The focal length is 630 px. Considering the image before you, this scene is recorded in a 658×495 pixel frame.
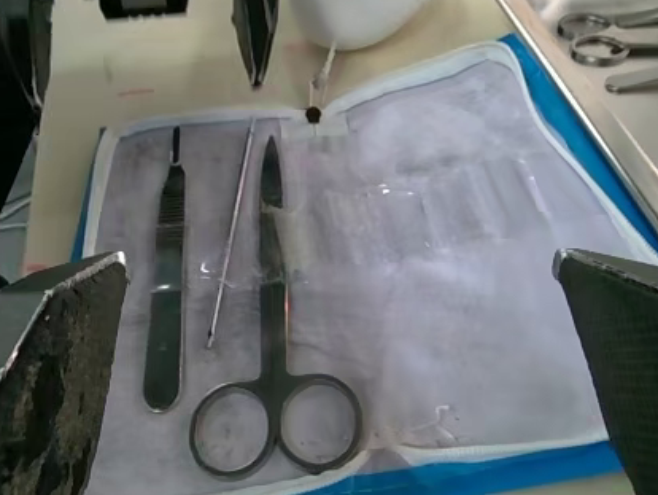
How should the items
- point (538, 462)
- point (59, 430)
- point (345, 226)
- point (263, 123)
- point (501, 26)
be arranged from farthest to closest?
point (501, 26) → point (263, 123) → point (345, 226) → point (538, 462) → point (59, 430)

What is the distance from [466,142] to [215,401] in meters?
0.14

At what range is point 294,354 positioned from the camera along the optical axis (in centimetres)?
17.6

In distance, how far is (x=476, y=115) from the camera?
252mm

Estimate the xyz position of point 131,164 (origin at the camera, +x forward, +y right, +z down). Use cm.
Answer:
(23.7, -7.8, -3.2)

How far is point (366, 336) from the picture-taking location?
0.590 feet

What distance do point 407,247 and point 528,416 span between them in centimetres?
6.3

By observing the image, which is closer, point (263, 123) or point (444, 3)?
point (263, 123)

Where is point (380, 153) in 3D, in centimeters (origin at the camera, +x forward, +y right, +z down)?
(23.7, 1.9, -3.6)

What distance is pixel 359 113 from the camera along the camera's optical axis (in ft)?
0.84

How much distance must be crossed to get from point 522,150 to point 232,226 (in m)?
0.11

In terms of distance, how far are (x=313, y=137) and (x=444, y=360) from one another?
0.357 ft

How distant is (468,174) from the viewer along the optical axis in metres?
0.23

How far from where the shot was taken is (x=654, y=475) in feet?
0.26

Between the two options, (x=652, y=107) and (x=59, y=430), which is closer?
(x=59, y=430)

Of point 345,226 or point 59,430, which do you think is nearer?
point 59,430

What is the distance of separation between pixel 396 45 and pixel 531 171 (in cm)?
10.7

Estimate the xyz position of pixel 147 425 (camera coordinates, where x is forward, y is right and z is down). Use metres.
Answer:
(0.163, -0.048, 0.047)

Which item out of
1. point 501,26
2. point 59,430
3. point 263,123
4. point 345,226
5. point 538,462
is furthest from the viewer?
point 501,26

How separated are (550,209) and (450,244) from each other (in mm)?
38

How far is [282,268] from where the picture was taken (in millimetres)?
198

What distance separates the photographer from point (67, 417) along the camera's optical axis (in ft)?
0.24

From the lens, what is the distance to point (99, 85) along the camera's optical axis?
285 millimetres
